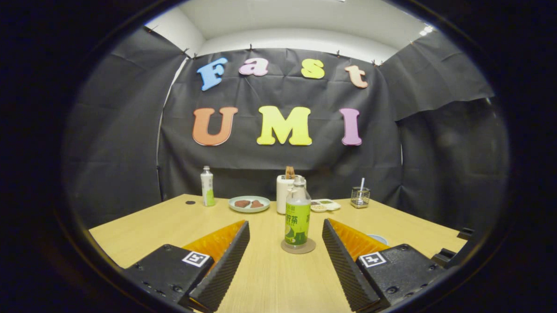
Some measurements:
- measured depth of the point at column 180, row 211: 487 millimeters
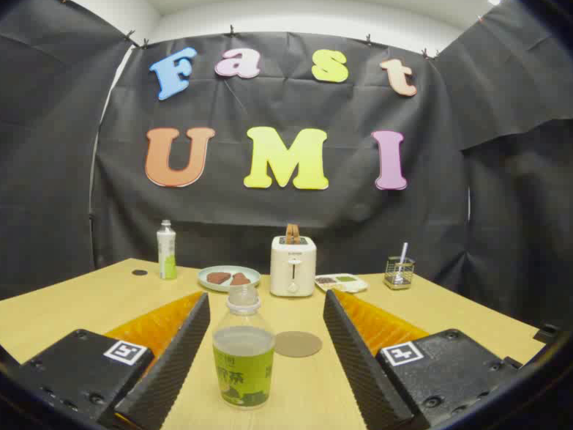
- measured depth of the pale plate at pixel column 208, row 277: 670 millimeters
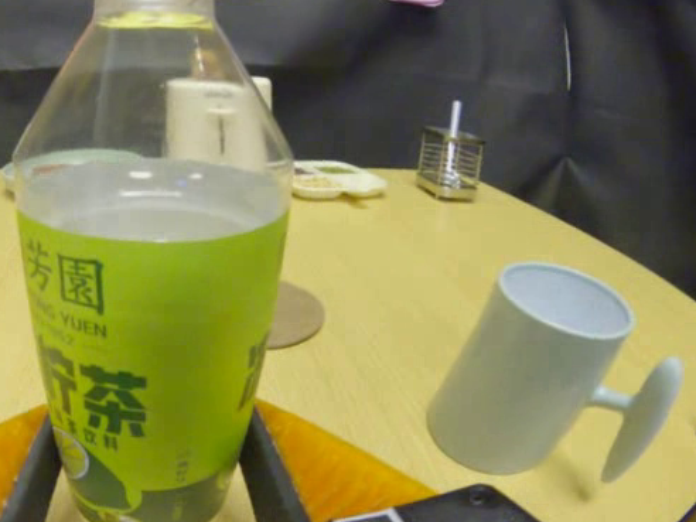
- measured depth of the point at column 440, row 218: 573 millimeters
